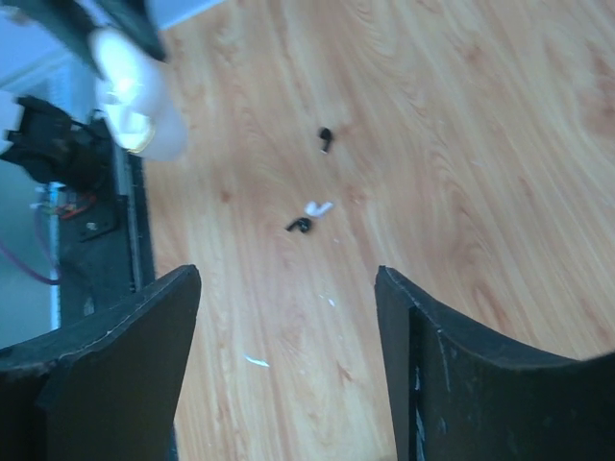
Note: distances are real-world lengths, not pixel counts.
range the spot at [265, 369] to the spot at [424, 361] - 0.393 m
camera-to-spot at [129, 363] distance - 0.091 m
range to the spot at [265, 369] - 0.451 m
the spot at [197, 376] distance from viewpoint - 0.472 m
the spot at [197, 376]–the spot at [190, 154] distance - 0.298 m
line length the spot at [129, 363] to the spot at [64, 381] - 0.024 m
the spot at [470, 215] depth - 0.439 m
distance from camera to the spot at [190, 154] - 0.576 m
